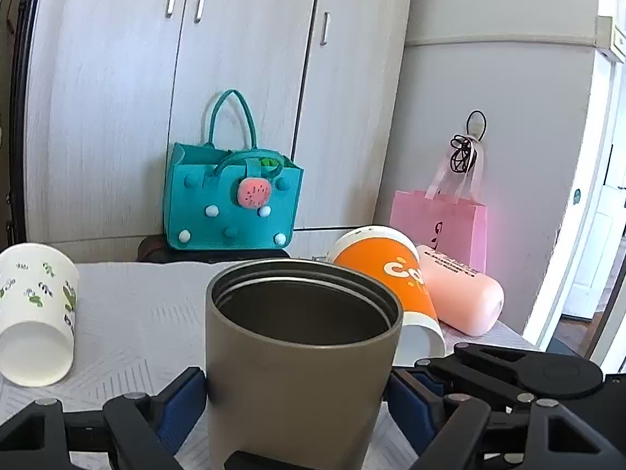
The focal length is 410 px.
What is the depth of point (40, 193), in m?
0.811
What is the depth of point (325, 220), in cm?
126.2
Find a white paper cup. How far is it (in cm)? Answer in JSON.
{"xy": [31, 278], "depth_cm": 22.0}
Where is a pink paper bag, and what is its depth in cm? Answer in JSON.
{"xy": [438, 219], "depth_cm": 102.0}
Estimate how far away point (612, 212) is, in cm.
200.2
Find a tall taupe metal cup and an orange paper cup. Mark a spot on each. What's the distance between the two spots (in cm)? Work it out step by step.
Tall taupe metal cup: at (304, 379), depth ≈ 12.3 cm
Orange paper cup: at (383, 253), depth ≈ 33.1 cm
Gap in the image plane ≈ 8.9 cm
Depth gap = 33.1 - 12.3 = 20.8 cm
Total distance = √(gap in the image plane² + depth gap²) = √(8.9² + 20.8²) = 22.6 cm
